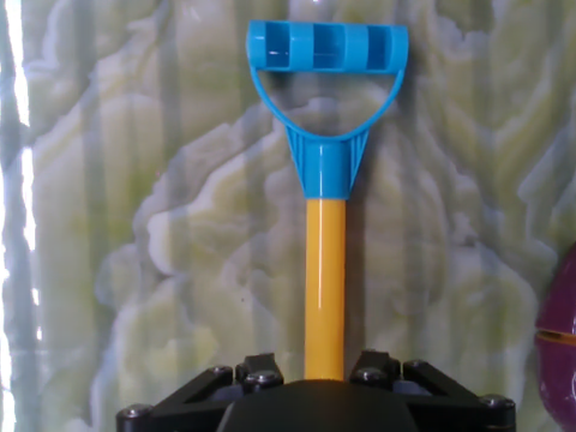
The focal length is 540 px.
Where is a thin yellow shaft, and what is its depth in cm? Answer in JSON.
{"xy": [323, 259], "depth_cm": 26.0}
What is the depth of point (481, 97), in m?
0.281
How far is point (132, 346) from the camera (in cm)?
27.8
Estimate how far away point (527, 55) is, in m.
0.282
